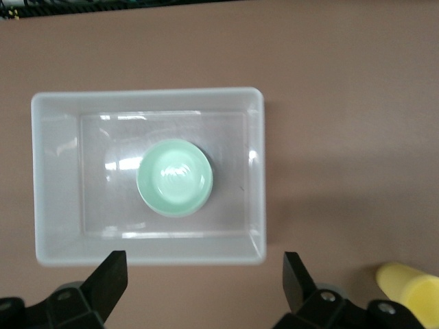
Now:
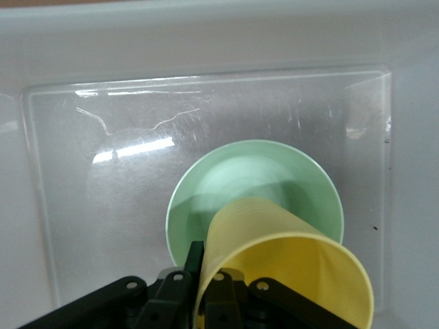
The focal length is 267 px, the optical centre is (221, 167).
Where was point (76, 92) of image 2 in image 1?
[103, 116]
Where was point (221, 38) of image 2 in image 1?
[159, 100]
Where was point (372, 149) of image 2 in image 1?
[242, 149]
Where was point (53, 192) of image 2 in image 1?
[87, 164]
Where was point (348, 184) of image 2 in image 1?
[230, 165]
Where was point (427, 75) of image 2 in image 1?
[255, 115]
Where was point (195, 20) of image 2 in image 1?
[147, 96]
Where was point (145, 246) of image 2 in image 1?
[130, 193]
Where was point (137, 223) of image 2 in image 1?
[127, 181]
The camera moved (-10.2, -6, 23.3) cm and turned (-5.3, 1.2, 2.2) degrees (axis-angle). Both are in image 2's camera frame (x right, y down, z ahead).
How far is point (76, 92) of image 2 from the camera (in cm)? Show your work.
In image 1: (103, 116)
Lens distortion: small
With the camera's turn undone = (103, 116) rotated by (5.3, -1.2, -2.2) degrees = (91, 94)
Parallax in x = 91 − 76 = 15 px
Pixels from centre = 91 − 221 = -130 px
Depth = (focal length × move right − pixels from centre × move ahead) ÷ parallax = (267 × (-10.2) − (-130) × 23.3) ÷ 15 = (-2723.4 − (-3029)) ÷ 15 = 305.6 ÷ 15 = 20.4 cm
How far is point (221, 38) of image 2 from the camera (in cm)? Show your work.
In image 1: (159, 100)
Lens distortion: small
With the camera's turn undone = (159, 100) rotated by (5.3, -1.2, -2.2) degrees = (148, 75)
Parallax in x = 148 − 221 = -73 px
Pixels from centre = 148 − 221 = -73 px
Depth = (focal length × move right − pixels from centre × move ahead) ÷ parallax = (267 × (-10.2) − (-73) × 23.3) ÷ (-73) = (-2723.4 − (-1700.9)) ÷ (-73) = -1022.5 ÷ (-73) = 14.0 cm
